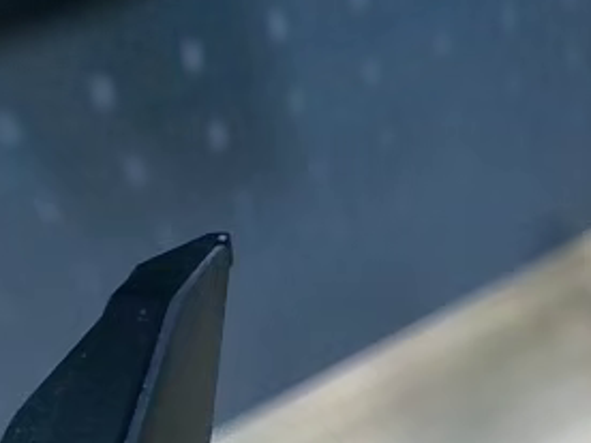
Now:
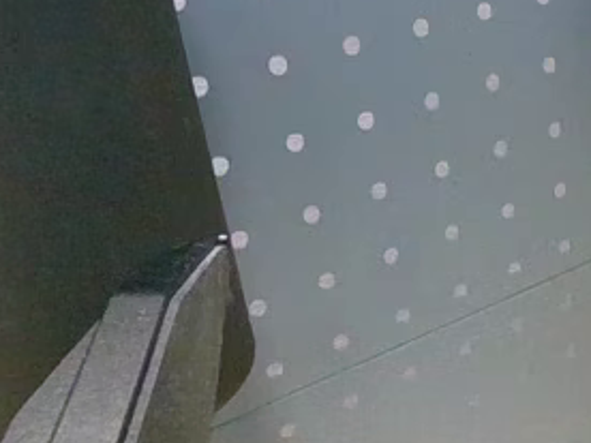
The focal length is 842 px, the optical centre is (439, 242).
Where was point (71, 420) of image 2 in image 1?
on the gripper
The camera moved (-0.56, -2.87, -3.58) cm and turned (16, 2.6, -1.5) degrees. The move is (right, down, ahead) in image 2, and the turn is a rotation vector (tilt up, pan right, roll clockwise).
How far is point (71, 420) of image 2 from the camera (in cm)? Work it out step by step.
Same point in image 1: it moves with the camera, so can't triangulate
Depth by eye: about 8.5 cm
